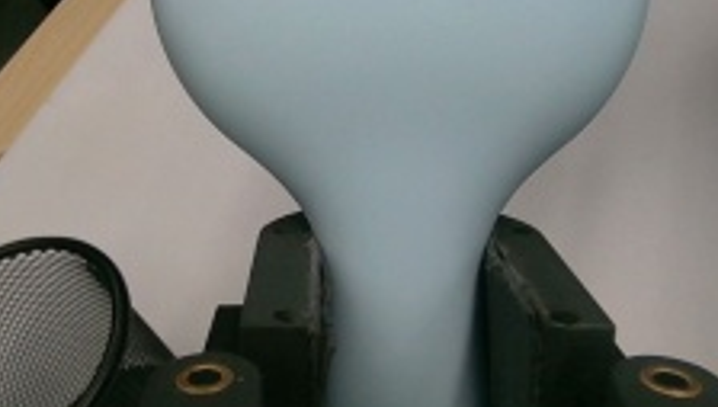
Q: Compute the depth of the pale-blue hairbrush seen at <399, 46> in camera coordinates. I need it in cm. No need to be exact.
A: 8 cm
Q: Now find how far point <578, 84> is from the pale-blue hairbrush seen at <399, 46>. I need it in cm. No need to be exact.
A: 2 cm
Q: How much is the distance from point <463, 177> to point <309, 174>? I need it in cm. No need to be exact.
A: 2 cm
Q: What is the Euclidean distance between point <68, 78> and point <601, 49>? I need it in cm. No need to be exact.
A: 47 cm
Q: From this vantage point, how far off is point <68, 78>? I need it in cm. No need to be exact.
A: 48 cm
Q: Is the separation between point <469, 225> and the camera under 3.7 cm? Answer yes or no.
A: No
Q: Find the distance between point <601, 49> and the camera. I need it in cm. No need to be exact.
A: 8 cm
